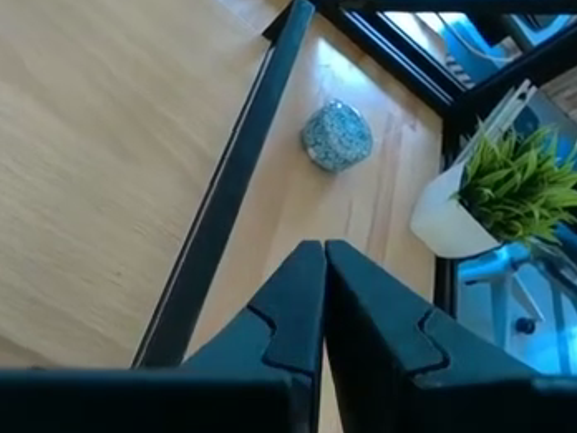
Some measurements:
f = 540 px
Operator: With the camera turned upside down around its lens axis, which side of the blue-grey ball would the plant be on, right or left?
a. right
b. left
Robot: b. left
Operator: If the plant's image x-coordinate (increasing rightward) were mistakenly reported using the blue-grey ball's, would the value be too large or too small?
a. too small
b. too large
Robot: a. too small
